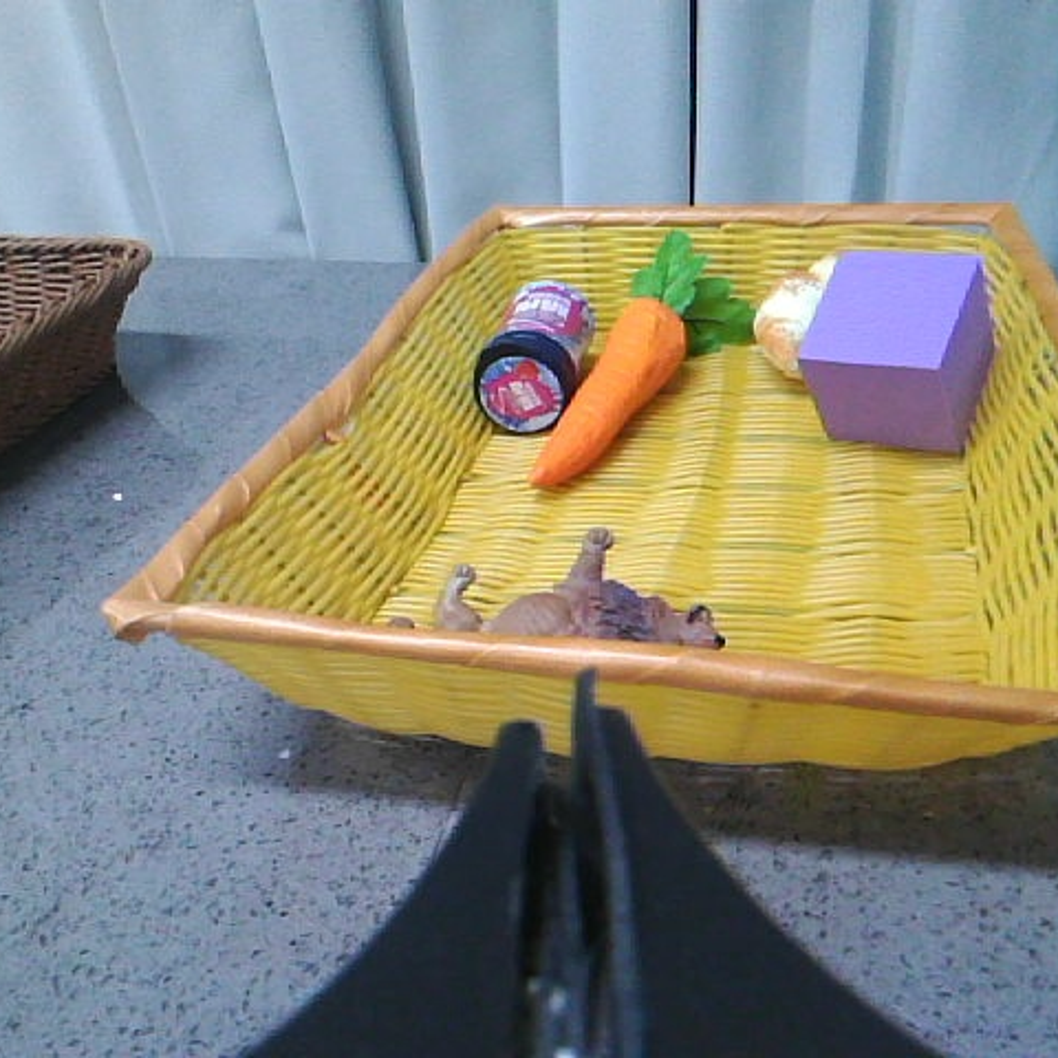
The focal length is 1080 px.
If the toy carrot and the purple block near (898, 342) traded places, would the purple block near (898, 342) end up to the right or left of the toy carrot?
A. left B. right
A

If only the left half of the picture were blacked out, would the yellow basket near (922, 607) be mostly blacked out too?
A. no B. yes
A

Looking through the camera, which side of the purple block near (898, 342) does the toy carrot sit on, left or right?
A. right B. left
B

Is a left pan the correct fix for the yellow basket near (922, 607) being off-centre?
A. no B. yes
A

